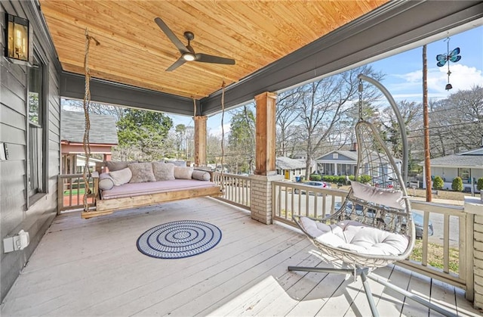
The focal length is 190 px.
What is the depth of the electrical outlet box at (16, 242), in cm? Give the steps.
Endpoints: (2, 240), (29, 240)
Physical size ≈ 22.9 cm
Size in the image = 29 − 2 = 27 px
Distance from the camera = focal length × physical size / size in the image = 190 × 22.9 / 27 = 161.1 cm
